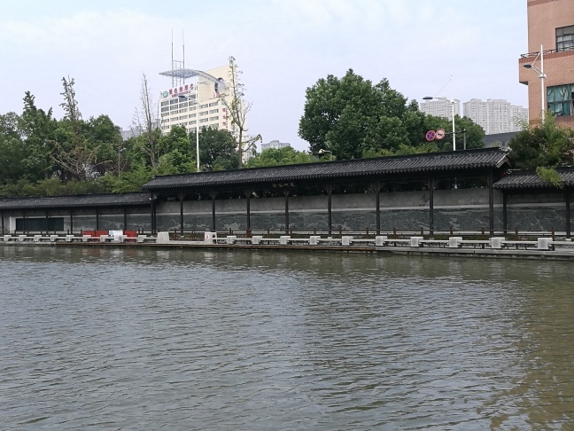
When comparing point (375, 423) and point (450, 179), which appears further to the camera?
point (450, 179)

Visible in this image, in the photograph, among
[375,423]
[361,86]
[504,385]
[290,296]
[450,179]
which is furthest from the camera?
[361,86]

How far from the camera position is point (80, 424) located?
8.70 meters

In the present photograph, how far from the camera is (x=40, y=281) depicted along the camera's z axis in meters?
25.6

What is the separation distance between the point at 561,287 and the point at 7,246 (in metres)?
43.3

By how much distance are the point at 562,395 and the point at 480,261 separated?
21.4 metres

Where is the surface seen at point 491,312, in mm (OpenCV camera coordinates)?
(4762, 2274, 16931)

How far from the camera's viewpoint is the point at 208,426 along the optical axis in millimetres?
8672

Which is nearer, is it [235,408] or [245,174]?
[235,408]

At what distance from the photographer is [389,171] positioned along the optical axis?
128ft

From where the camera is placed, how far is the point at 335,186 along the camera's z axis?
42990 millimetres

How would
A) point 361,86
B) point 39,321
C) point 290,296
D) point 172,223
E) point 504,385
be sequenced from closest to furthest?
point 504,385, point 39,321, point 290,296, point 172,223, point 361,86

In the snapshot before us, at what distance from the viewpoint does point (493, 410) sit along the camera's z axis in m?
9.38

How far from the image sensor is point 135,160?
73071mm

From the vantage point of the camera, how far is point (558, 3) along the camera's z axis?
159 ft

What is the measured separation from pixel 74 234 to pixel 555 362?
46866 mm

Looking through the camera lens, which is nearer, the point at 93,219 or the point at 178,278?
the point at 178,278

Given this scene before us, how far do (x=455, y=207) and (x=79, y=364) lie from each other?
97.5 feet

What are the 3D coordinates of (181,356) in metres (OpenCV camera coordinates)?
(-1.89, 2.52, 12.37)

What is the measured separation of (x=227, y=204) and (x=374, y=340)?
34.7 m

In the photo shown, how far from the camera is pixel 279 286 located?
22832 mm

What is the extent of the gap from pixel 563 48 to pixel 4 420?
47.3 meters

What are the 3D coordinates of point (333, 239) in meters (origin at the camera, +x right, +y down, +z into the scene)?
(2.49, 1.32, 38.26)
